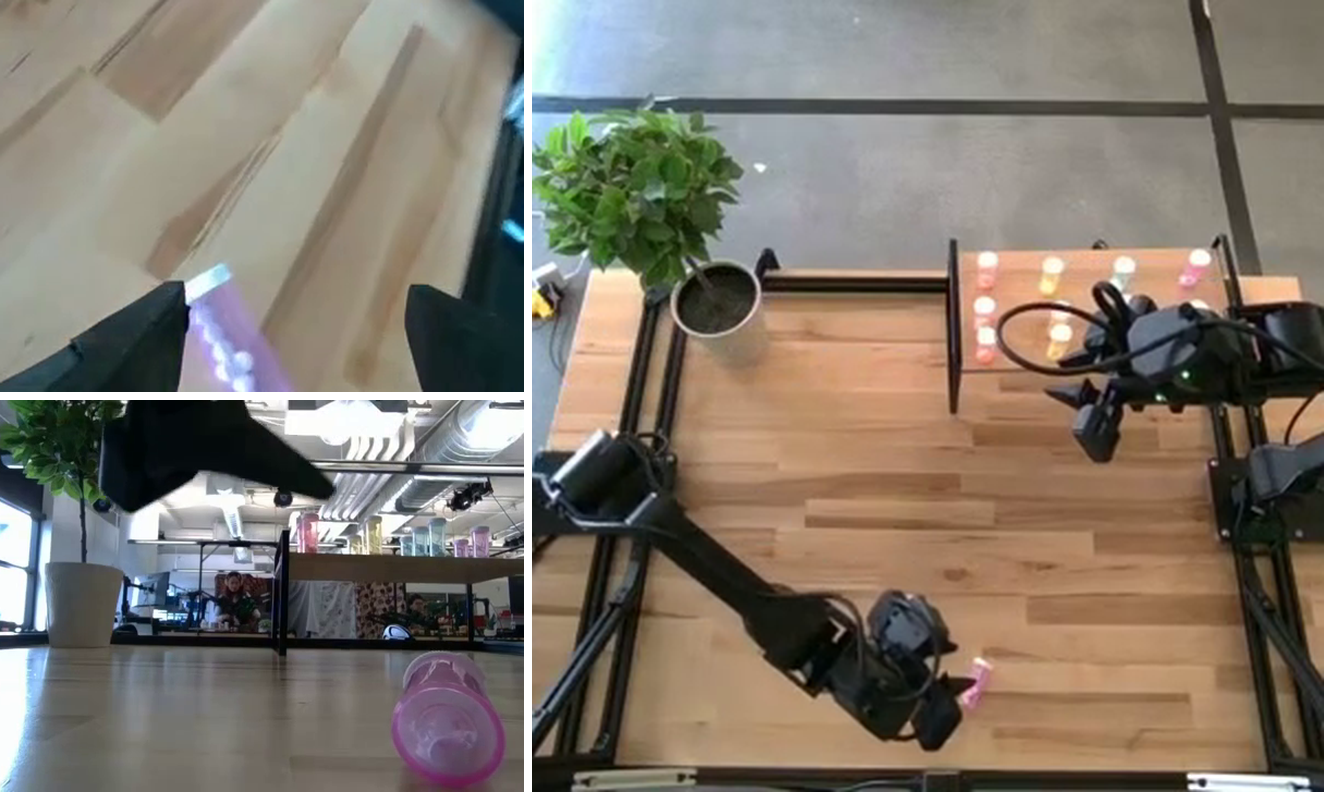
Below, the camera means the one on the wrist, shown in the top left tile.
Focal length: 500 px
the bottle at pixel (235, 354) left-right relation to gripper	Left
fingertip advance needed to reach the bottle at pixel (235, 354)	6.5 centimetres
